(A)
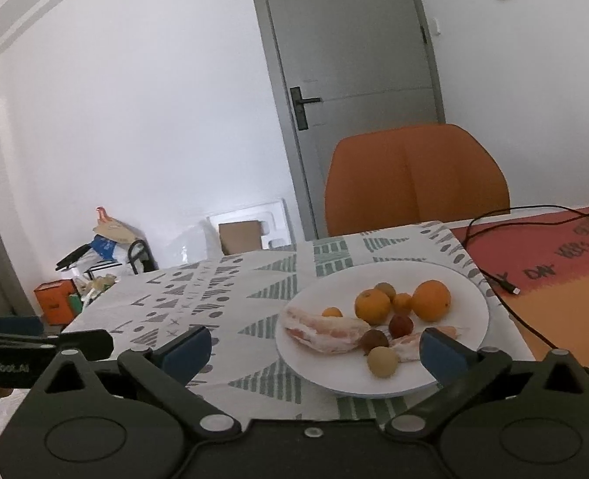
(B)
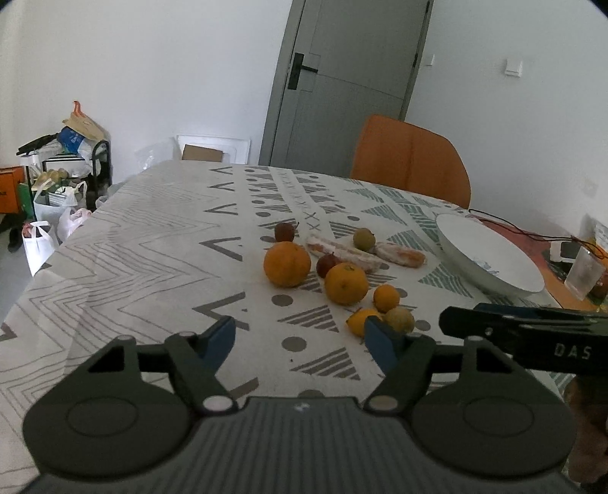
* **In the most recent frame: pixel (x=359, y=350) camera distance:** 20.4 centimetres
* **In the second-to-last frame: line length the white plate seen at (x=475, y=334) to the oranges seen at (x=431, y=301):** 6.3 centimetres
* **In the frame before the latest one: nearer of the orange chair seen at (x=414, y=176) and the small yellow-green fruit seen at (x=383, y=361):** the small yellow-green fruit
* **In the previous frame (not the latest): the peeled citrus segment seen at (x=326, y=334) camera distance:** 29.0 centimetres
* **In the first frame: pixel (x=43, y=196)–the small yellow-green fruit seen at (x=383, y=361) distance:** 255.1 centimetres
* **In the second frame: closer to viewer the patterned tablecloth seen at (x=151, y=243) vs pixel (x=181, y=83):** the patterned tablecloth seen at (x=151, y=243)
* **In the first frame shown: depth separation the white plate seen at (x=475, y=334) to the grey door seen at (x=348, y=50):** 123.3 centimetres
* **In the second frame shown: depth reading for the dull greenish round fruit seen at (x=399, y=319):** 21.4 centimetres
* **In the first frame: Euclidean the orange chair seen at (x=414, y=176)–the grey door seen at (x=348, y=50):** 106.7 centimetres
